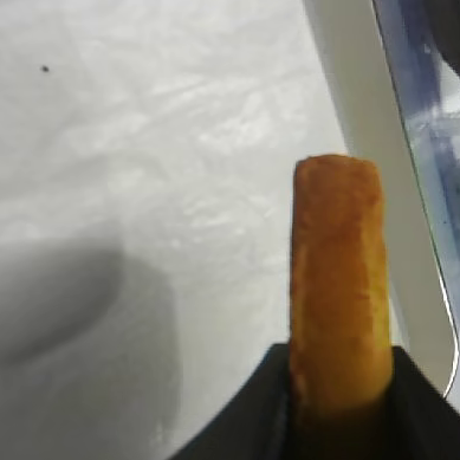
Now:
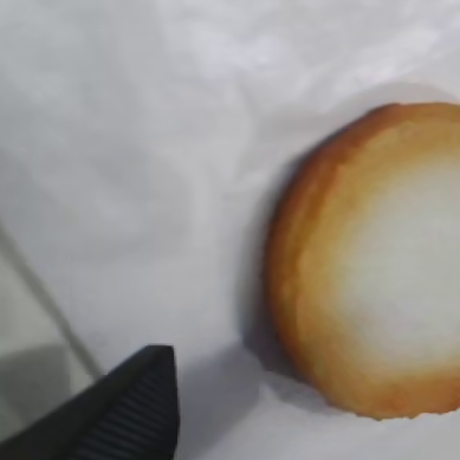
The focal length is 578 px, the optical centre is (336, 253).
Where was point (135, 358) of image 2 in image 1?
on the gripper
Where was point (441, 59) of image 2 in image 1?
[147, 133]
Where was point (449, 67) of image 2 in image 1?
[157, 140]
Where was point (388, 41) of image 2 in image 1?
[91, 119]
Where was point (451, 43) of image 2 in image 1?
[154, 120]
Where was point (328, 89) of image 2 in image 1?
[35, 159]
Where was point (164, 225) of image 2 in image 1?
out of view
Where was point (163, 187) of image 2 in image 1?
out of view
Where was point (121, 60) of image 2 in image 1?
out of view
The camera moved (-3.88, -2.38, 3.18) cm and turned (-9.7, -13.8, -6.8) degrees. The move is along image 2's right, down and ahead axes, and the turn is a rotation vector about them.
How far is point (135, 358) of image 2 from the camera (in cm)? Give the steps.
Same point in image 1: it moves with the camera, so can't triangulate
Estimated depth: about 10.8 cm
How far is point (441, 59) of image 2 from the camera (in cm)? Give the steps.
Same point in image 1: (147, 133)
Lens distortion: small
With the camera's turn undone = (147, 133) rotated by (9.7, 13.8, 6.8) degrees = (308, 20)
Shift in x = 308 - 441 = -133 px
Pixels from centre = 308 - 336 = -28 px
Depth = (focal length * move right - pixels from centre * move ahead) / shift = (578 * (-3.88) - (-28) * 3.18) / (-133) = (-2242.64 - (-89.04)) / (-133) = -2153.6 / (-133) = 16.2 cm
